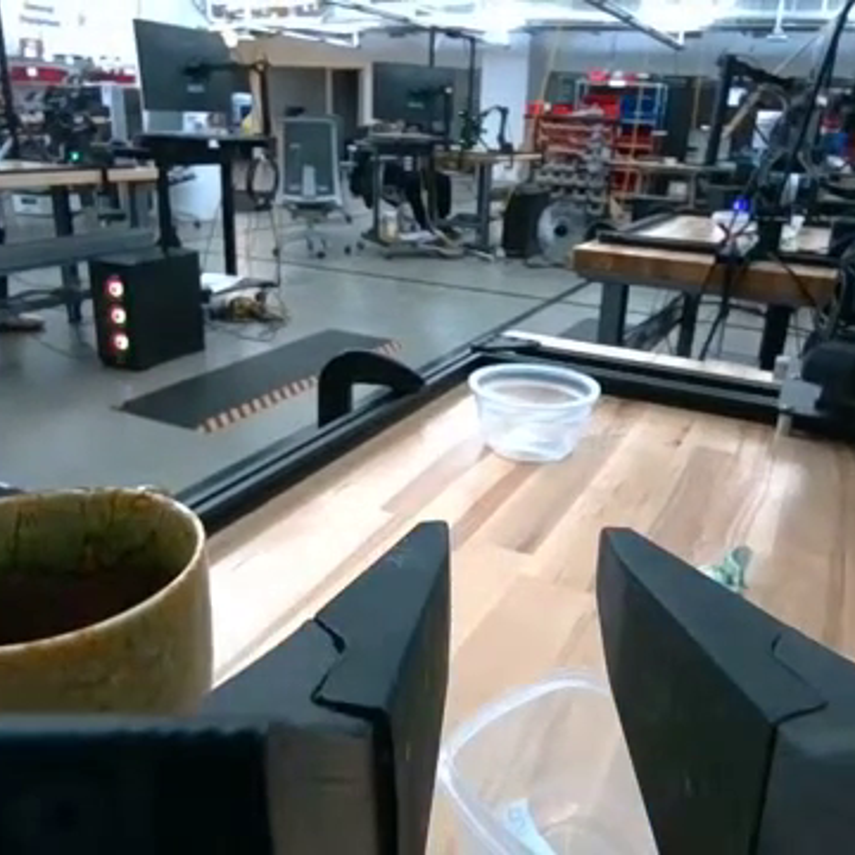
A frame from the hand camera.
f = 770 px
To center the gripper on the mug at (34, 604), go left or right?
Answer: left
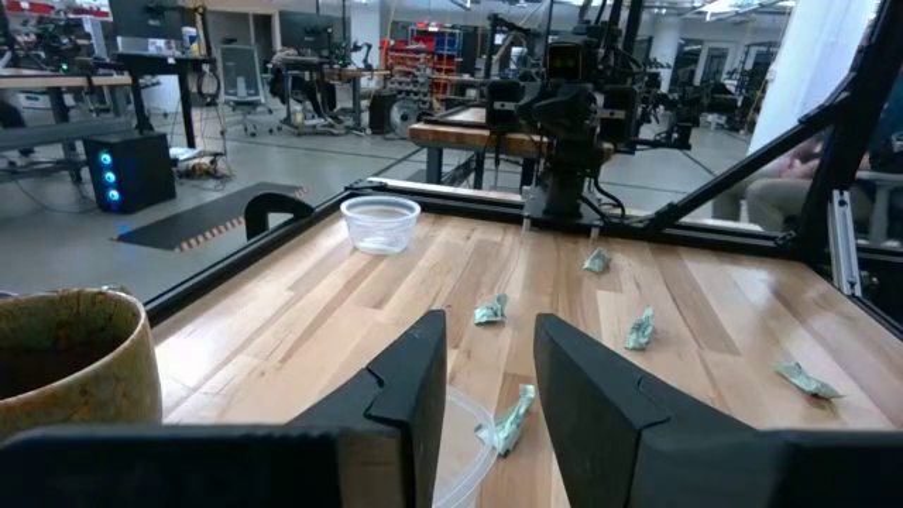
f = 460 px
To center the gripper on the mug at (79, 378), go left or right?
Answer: left
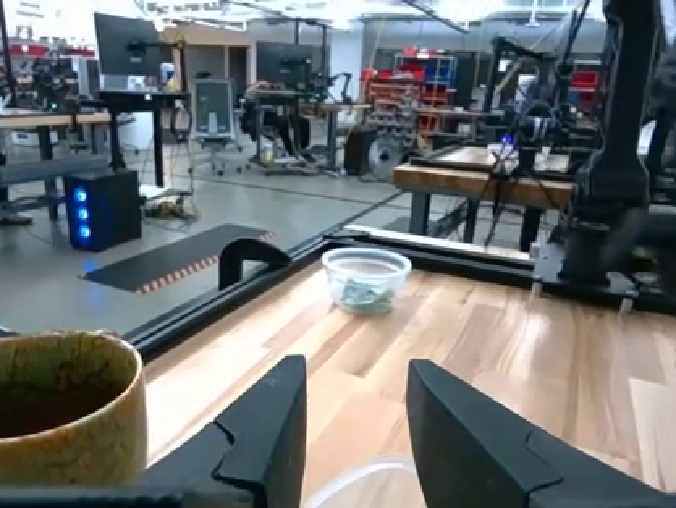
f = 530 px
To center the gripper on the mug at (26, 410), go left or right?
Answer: left
